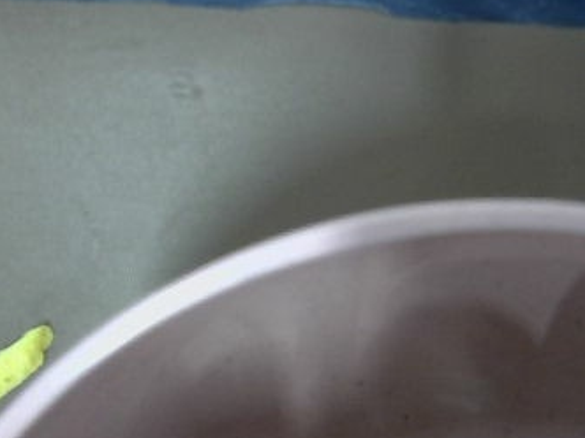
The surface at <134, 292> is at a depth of 0.162 meters.
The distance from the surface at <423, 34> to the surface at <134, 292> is 0.074 meters.
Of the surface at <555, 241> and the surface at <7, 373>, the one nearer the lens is the surface at <555, 241>.
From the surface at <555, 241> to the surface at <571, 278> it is 0.011 meters.
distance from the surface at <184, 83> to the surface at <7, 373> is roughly 0.068 meters
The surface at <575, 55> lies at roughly 0.152 meters from the camera.
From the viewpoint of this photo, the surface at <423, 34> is 0.152 meters away.
